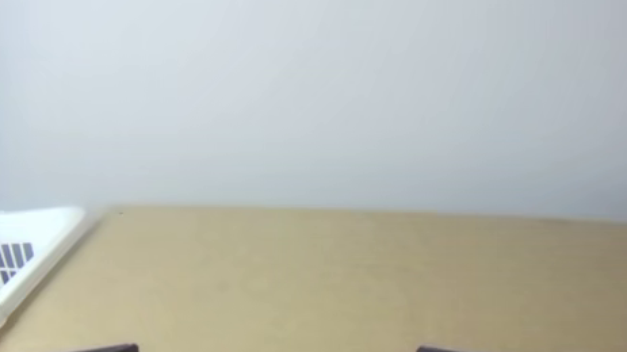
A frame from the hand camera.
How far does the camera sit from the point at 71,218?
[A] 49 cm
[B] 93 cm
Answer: [A] 49 cm
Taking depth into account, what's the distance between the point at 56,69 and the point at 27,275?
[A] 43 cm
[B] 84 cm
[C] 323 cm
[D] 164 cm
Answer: [A] 43 cm
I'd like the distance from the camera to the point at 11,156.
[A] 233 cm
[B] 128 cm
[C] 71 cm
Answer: [C] 71 cm
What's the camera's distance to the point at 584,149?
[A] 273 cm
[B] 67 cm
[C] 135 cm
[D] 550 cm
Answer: [B] 67 cm
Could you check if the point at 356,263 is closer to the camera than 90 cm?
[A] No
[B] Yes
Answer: [B] Yes
